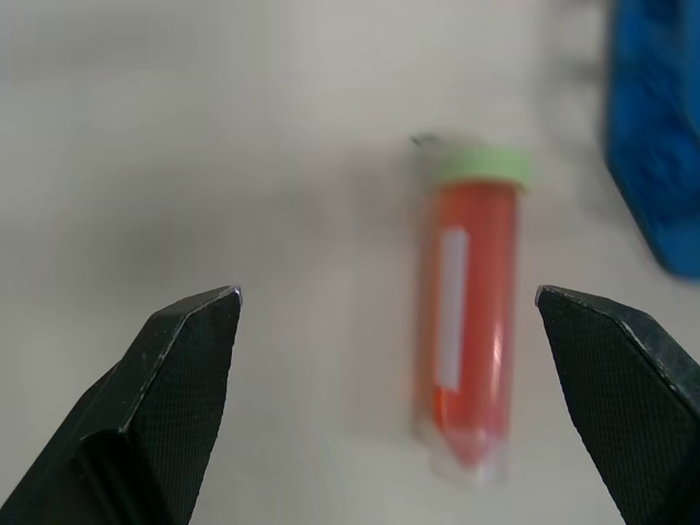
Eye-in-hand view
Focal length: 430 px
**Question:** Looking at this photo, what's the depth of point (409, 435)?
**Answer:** 16.9 cm

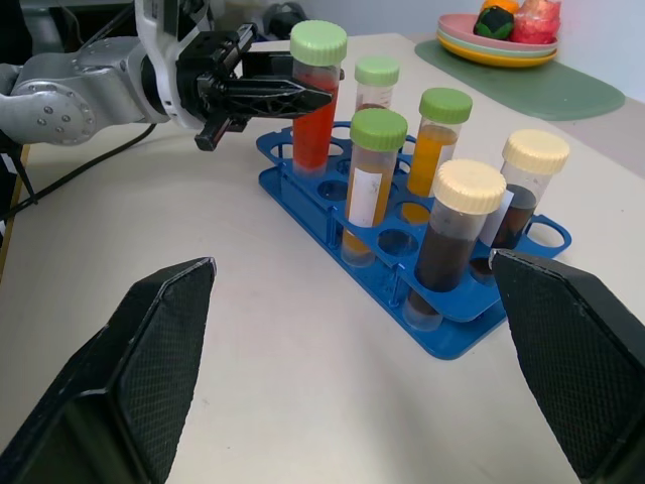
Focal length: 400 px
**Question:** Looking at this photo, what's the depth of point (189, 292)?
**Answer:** 8.4 cm

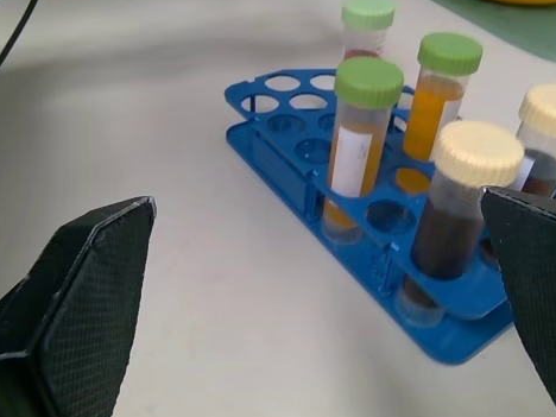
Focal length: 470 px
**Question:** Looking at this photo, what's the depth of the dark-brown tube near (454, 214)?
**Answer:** 20.6 cm

